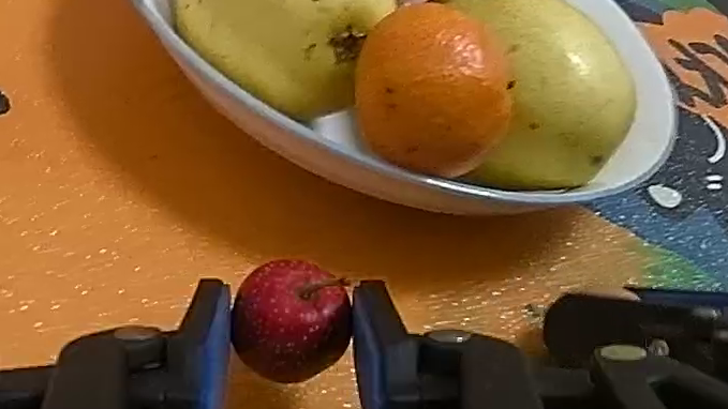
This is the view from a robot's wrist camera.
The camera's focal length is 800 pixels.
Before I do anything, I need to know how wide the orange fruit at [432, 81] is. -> Approximately 3.8 cm
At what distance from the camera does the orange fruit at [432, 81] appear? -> Approximately 18.3 cm
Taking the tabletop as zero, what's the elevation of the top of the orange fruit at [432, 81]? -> Approximately 6.8 cm
